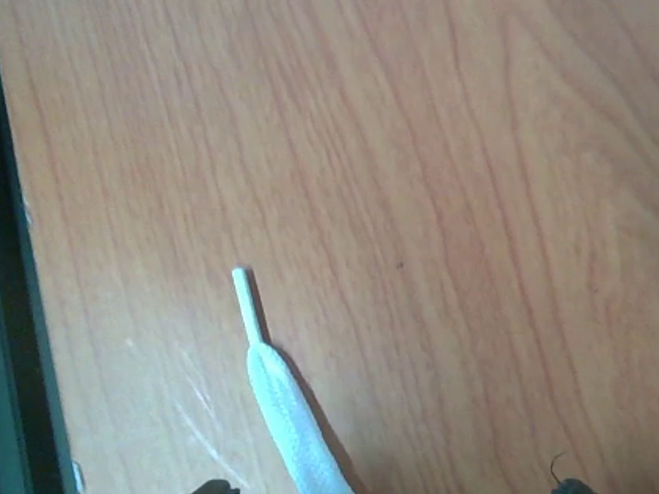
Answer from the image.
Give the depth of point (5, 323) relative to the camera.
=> around 151 millimetres
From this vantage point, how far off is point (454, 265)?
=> around 130 millimetres
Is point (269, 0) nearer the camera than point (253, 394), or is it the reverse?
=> point (253, 394)
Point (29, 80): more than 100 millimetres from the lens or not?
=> yes
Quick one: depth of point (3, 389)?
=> around 146 millimetres
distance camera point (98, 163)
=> around 155 millimetres
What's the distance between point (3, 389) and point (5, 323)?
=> around 16 millimetres
